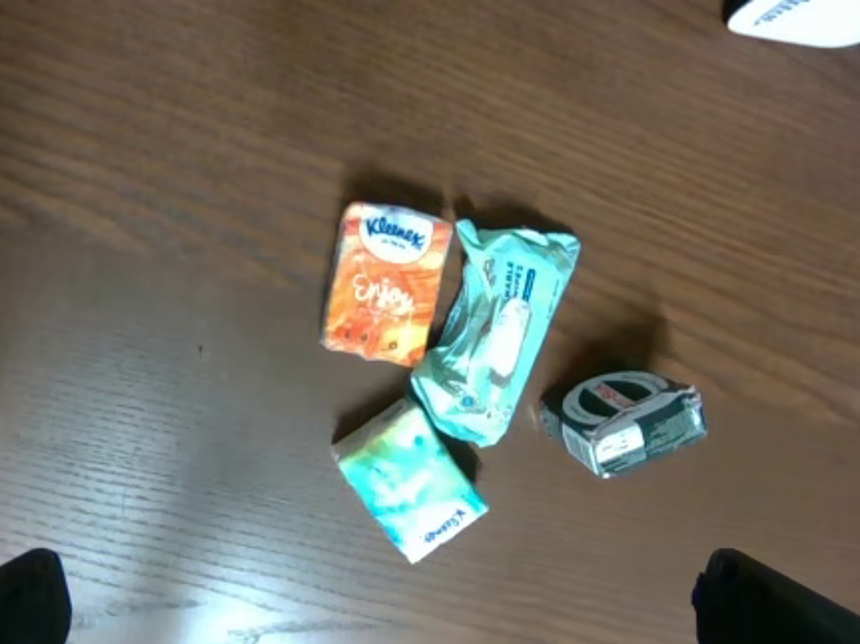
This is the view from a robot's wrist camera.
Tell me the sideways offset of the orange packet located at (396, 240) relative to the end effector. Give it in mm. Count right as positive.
+10
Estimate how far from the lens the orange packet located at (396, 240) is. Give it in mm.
313
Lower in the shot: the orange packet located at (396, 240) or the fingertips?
the fingertips
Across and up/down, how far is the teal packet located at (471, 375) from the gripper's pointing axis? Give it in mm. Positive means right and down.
[+49, +79]
